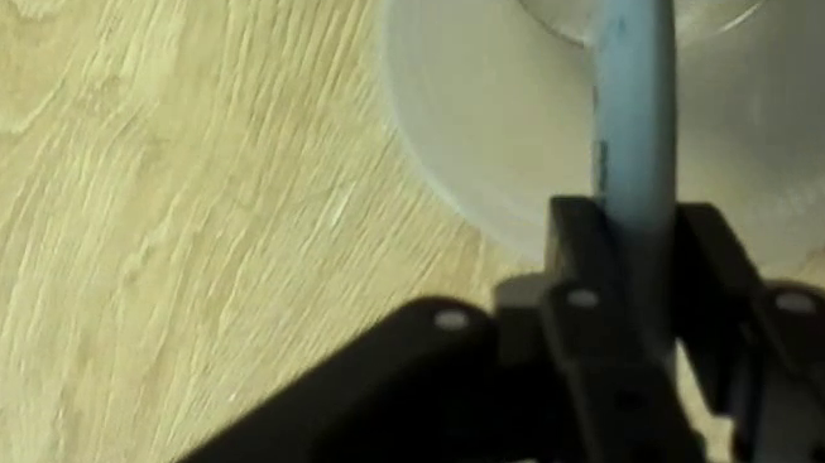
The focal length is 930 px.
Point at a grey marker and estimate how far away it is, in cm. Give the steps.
Location: (636, 47)
Endpoints: (594, 155), (675, 155)
Apparent size = 675 - 594 = 81 px
Physical size: about 1.4 cm
Distance from the camera = focal length * physical size / apparent size = 930 * 1.4 / 81 = 16.1 cm
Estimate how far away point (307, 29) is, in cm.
26.0
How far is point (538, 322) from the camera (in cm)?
12.8
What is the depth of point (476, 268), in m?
0.302
